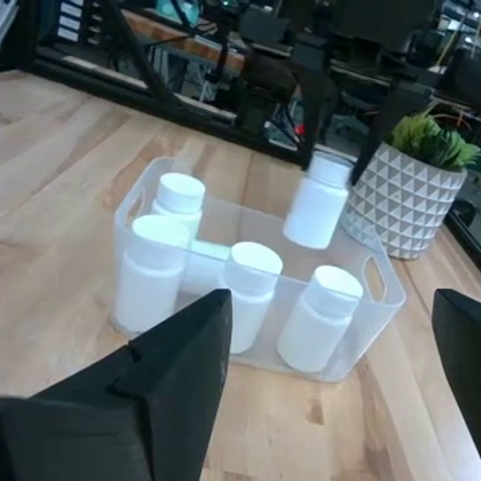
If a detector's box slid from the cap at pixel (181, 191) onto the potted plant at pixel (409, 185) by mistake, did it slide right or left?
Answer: Right.
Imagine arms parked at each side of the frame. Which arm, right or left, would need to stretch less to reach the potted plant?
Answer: Right.
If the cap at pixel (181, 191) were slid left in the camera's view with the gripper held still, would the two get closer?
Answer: No.
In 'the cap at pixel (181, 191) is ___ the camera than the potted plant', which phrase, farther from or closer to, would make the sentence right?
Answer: Closer to.
